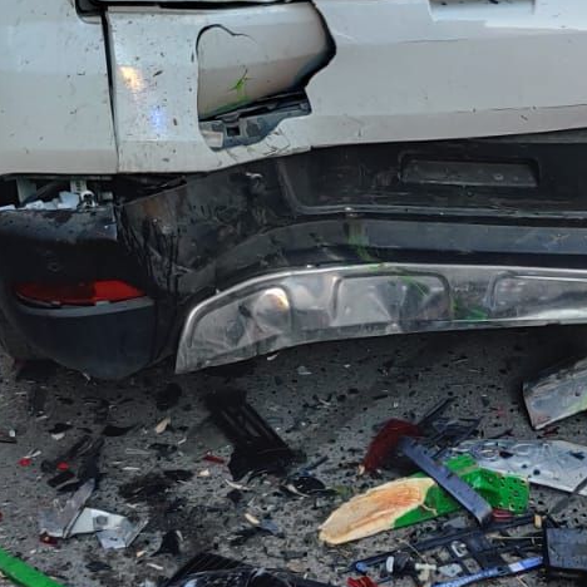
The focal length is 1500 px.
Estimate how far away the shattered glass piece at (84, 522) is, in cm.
320.5
